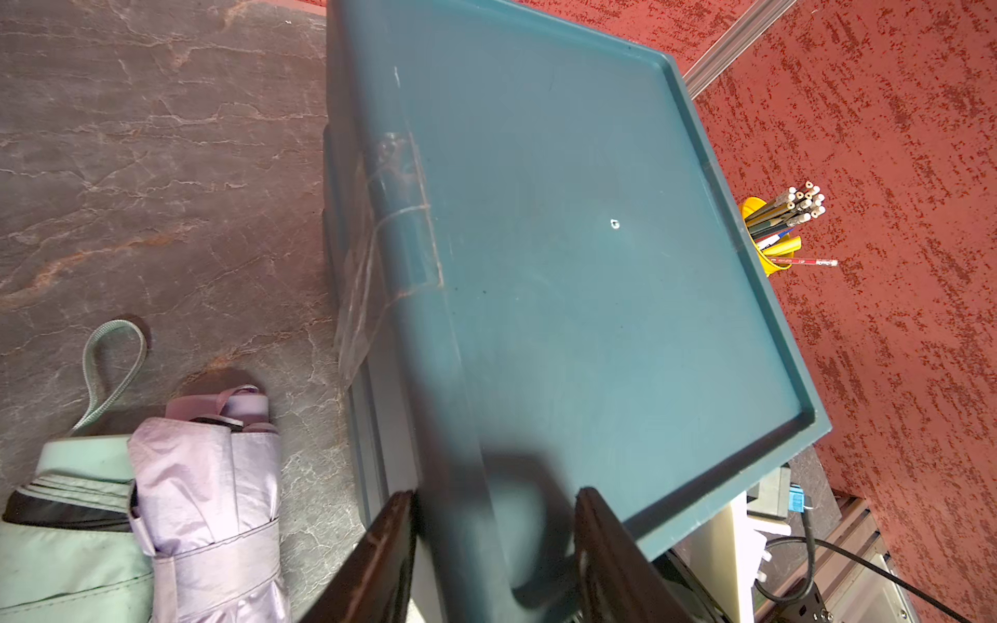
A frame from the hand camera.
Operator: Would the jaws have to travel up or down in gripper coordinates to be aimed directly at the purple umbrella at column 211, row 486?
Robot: down
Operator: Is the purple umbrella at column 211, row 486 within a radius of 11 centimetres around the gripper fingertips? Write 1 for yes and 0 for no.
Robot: 0
